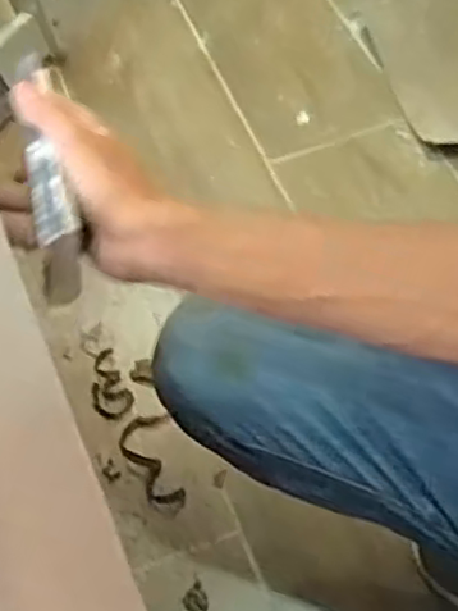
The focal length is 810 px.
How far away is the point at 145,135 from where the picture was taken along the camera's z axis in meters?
1.068

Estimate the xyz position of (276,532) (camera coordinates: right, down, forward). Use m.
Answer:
(0.044, 0.213, 0.783)

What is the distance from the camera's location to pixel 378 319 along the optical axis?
1.401 feet

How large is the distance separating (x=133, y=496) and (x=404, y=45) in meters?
0.700

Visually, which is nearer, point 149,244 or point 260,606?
point 149,244

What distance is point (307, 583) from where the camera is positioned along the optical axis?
774 mm

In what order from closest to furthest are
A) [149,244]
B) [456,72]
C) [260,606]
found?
[149,244], [260,606], [456,72]

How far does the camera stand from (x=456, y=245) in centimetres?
41.0

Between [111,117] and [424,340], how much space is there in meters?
0.749

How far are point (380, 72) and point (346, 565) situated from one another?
645 millimetres

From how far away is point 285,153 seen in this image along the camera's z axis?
1.046 meters

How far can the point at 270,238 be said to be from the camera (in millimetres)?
434

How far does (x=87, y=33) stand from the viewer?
3.684 feet

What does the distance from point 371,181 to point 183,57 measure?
0.346 meters

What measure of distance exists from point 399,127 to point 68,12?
0.490 metres

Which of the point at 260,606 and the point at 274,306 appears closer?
the point at 274,306

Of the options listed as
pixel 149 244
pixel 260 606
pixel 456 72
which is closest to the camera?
pixel 149 244

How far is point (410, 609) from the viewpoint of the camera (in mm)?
758

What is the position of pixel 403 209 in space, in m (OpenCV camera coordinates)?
(0.216, -0.121, 1.011)

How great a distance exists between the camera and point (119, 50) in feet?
3.696

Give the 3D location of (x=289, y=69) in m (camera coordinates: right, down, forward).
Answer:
(0.083, -0.324, 1.090)

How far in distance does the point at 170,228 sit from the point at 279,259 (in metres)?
0.060
